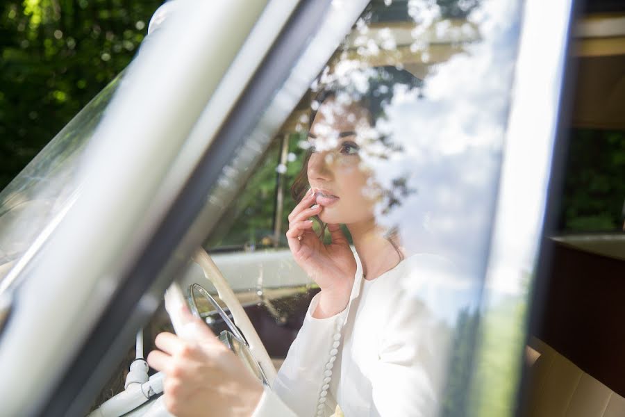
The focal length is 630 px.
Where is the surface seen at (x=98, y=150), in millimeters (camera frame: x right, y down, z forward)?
(-298, -81, 874)

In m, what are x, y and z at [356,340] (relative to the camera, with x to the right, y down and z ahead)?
(0.08, 0.23, 1.10)

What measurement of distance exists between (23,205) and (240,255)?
1.50 feet

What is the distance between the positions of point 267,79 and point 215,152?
0.12 metres

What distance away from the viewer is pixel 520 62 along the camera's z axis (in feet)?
2.98

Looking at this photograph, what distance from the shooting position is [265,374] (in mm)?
1062

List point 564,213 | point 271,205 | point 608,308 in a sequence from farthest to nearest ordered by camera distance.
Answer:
point 564,213
point 608,308
point 271,205

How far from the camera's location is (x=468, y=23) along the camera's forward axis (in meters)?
0.98

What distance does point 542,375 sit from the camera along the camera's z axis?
1.79 meters

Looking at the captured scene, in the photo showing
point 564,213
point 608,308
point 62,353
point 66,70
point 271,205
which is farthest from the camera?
point 66,70

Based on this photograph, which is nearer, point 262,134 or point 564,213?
point 262,134

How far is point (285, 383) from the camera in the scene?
1.09m

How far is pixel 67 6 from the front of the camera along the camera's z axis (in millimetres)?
5328

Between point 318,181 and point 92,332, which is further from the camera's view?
point 318,181

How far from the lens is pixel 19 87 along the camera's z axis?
476 cm

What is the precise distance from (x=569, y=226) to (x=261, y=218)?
12.2 feet

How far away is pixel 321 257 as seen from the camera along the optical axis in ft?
3.53

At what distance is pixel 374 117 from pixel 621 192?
3.72 metres

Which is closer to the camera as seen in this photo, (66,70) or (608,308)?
(608,308)

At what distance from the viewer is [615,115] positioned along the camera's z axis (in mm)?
2518

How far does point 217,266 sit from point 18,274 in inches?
12.0

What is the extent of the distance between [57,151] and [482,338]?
0.97 m

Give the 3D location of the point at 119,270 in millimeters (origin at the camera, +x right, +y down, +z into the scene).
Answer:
(-253, 81, 822)
